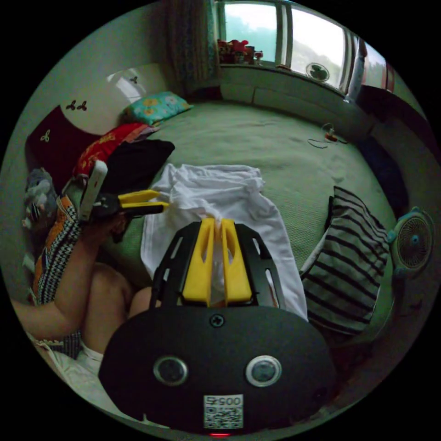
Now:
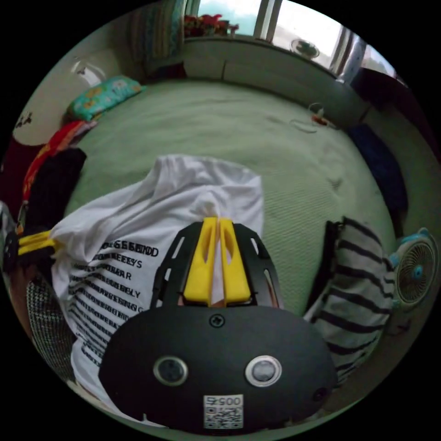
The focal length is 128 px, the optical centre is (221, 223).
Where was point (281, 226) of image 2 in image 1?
[303, 195]
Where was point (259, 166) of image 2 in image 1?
[289, 168]
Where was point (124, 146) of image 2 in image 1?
[202, 148]
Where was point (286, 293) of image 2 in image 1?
[310, 226]
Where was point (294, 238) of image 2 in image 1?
[311, 201]
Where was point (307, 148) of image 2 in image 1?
[318, 158]
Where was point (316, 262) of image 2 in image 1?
[325, 215]
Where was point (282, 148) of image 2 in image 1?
[301, 158]
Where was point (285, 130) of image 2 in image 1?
[303, 147]
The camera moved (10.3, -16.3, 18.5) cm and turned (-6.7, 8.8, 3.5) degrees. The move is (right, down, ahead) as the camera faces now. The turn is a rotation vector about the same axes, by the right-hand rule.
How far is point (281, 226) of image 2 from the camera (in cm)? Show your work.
Match in image 1: (303, 195)
Lens distortion: too large to triangulate
Depth ≈ 22.2 cm
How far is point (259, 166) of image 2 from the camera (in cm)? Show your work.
Match in image 1: (289, 168)
Lens distortion: too large to triangulate
Depth ≈ 27.4 cm
